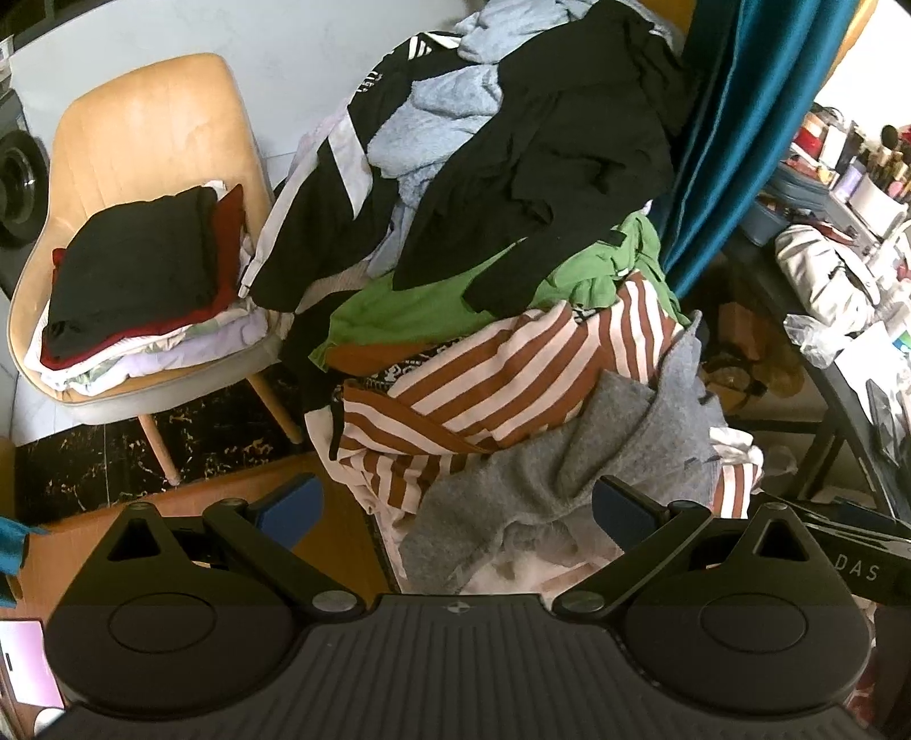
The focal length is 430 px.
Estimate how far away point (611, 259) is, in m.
0.473
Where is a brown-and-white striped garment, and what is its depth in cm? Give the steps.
Location: (523, 376)
Edge pixels: (476, 332), (532, 436)
Size in the image = √((532 - 476)² + (436 - 332)²) = 118 px
Actual size ≈ 11.9 cm
Depth = focal length · actual size / size in the image = 430 · 11.9 / 118 = 43.4 cm
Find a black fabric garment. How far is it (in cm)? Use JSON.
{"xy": [574, 152], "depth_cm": 41.7}
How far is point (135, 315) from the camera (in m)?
0.496
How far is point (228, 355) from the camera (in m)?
0.620
